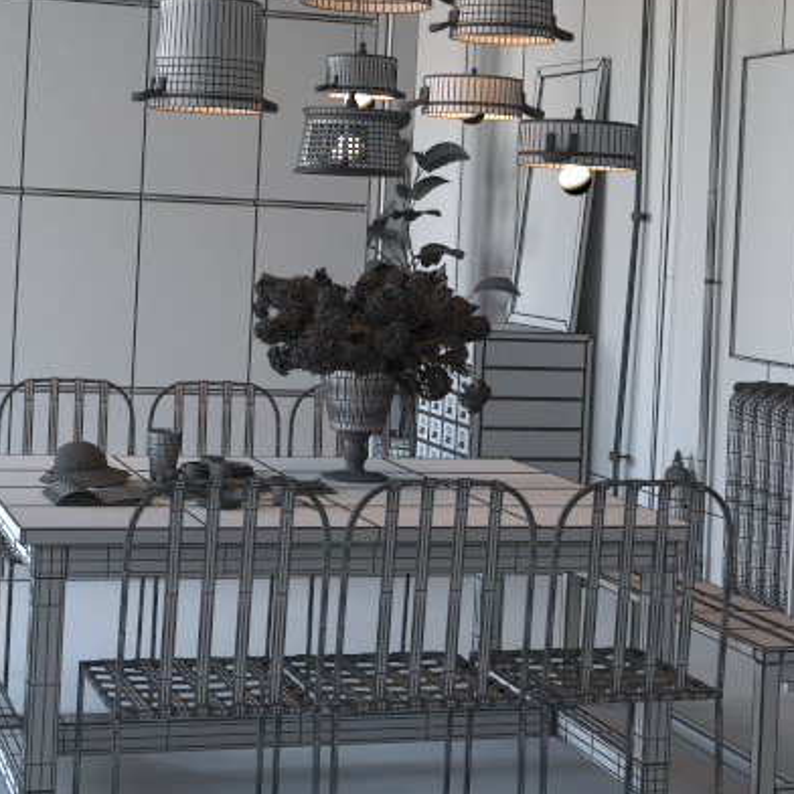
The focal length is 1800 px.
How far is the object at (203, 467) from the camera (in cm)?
520.7
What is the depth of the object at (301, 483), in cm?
508.6
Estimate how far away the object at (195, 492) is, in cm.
489.0
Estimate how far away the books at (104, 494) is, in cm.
468.0
